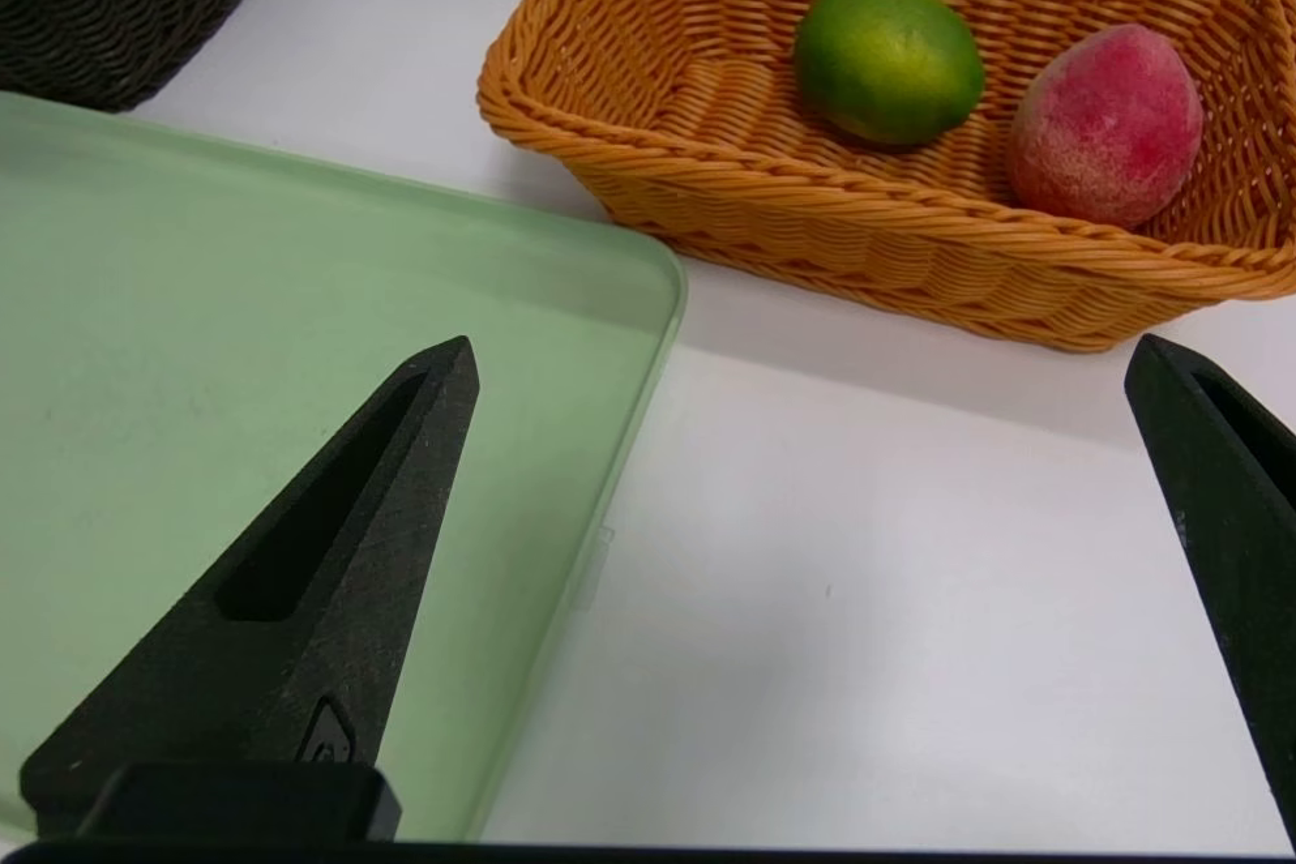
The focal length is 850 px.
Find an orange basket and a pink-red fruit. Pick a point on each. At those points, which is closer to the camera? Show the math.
Orange basket: at (634, 76), depth ≈ 38.9 cm
Pink-red fruit: at (1104, 144), depth ≈ 31.5 cm
Compare the depths: 31.5 < 38.9
Closer to the camera: pink-red fruit
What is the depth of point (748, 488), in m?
0.309
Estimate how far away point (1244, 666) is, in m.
0.089
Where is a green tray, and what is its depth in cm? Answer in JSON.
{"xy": [165, 291], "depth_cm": 35.0}
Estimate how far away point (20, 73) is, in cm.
38.0
